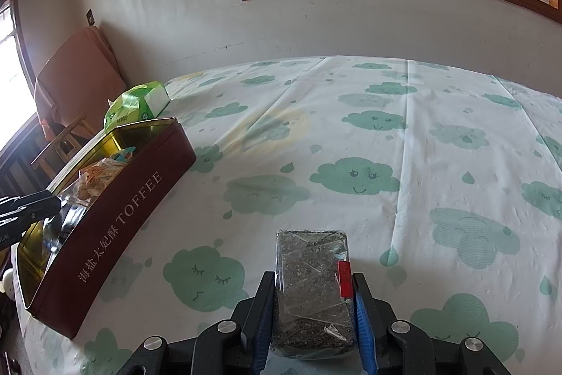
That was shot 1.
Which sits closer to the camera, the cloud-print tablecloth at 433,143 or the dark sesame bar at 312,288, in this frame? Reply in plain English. I'd say the dark sesame bar.
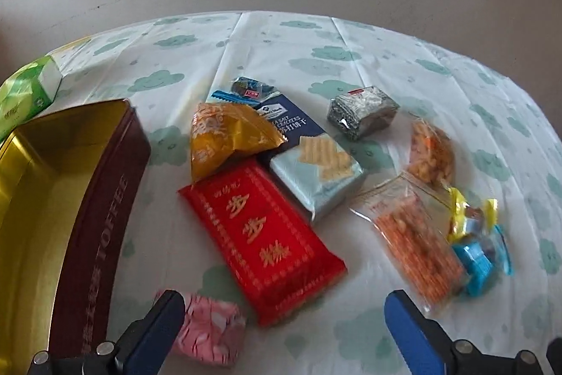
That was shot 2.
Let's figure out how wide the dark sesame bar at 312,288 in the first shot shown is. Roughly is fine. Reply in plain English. I'd put it at 0.03 meters.
